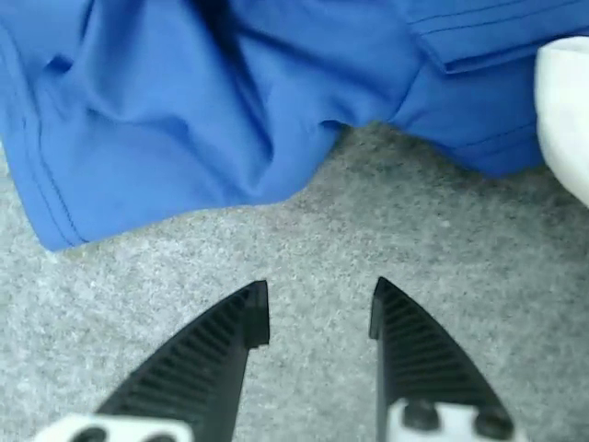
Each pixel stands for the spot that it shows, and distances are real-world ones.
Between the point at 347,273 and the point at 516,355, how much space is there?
0.296 ft

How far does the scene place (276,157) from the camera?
16.2cm

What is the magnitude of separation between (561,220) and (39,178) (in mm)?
234

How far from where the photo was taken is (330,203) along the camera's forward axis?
193mm

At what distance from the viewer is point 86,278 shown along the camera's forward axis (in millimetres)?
213

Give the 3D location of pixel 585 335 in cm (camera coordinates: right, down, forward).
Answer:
(13.7, 5.3, 19.5)

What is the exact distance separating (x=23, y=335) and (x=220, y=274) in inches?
4.55

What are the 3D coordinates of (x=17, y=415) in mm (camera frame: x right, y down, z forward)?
(-157, 110, 235)

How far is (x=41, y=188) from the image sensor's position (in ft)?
0.618

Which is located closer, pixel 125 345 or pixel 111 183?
pixel 111 183

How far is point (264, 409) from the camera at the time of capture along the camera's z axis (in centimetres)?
21.9

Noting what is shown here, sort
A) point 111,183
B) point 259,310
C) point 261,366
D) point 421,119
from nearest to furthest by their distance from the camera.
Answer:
1. point 259,310
2. point 421,119
3. point 111,183
4. point 261,366

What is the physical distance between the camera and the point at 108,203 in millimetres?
186

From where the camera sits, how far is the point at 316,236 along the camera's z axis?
0.197 meters

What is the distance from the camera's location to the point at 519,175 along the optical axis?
18.2 centimetres

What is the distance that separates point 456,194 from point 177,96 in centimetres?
12.6

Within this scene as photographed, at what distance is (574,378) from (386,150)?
14.3cm

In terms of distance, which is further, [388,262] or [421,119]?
[388,262]

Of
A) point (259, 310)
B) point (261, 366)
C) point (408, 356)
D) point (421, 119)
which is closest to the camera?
point (408, 356)

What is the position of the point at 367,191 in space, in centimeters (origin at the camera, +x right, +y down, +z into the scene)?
(3.4, -1.4, 19.0)

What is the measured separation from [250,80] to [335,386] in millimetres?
153

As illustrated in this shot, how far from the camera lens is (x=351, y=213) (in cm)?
19.3
